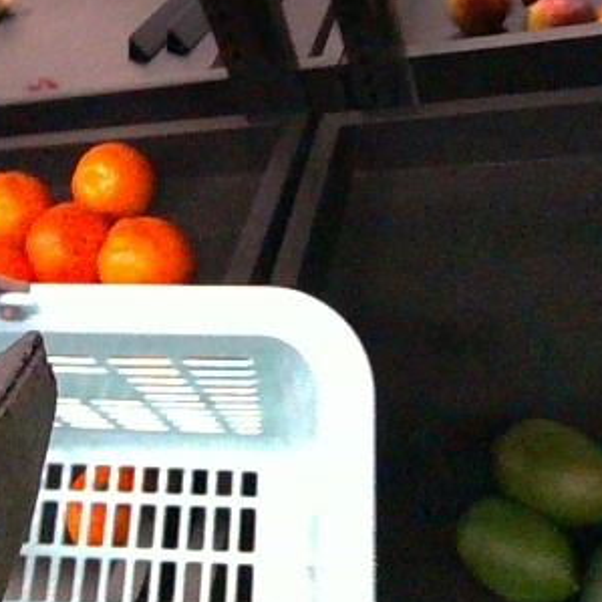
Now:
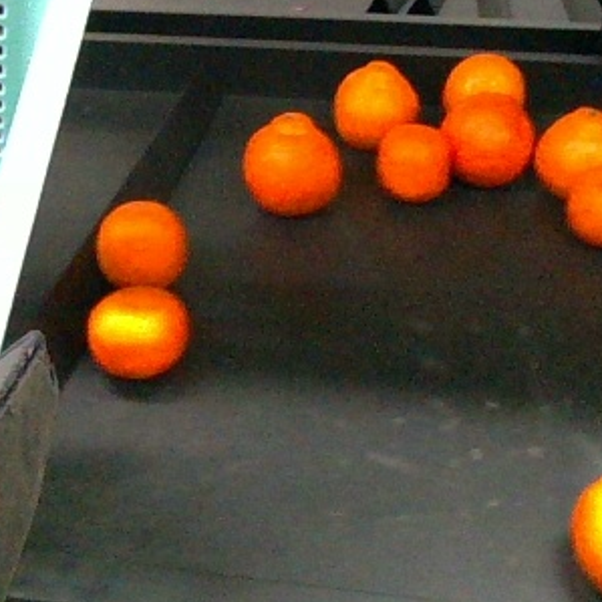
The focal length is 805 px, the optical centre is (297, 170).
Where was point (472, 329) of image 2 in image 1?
out of view
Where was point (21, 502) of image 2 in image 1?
on the gripper
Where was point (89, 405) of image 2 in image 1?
out of view
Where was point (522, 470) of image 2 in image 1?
out of view
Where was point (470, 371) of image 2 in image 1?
out of view
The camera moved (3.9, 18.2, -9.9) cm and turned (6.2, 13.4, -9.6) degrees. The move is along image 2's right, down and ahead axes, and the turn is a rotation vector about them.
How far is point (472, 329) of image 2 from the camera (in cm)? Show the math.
Same point in image 1: out of view, so can't triangulate
Depth by eye ≈ 67.1 cm
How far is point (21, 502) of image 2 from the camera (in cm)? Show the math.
Same point in image 1: it moves with the camera, so can't triangulate
Depth by eye ≈ 9.1 cm
